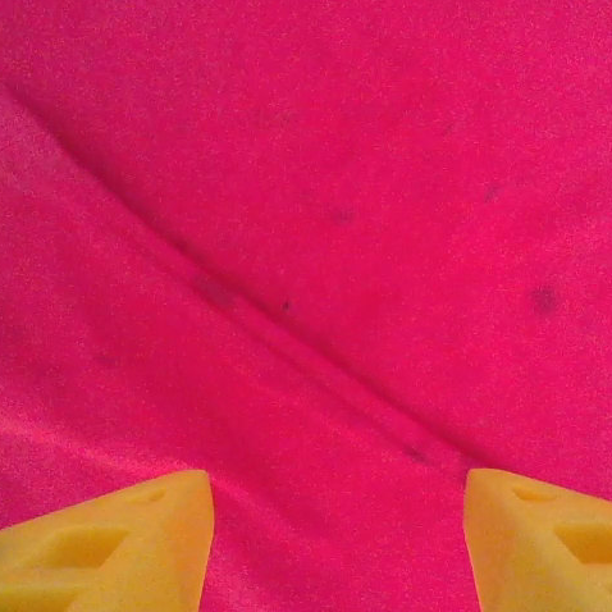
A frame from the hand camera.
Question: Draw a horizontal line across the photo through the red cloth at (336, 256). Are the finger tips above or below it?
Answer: The finger tips appear below the red cloth at (336, 256) in the photo.

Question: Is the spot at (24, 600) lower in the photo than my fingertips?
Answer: Yes.

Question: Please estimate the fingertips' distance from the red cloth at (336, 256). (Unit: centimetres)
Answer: That's about 8.6 centimeters.

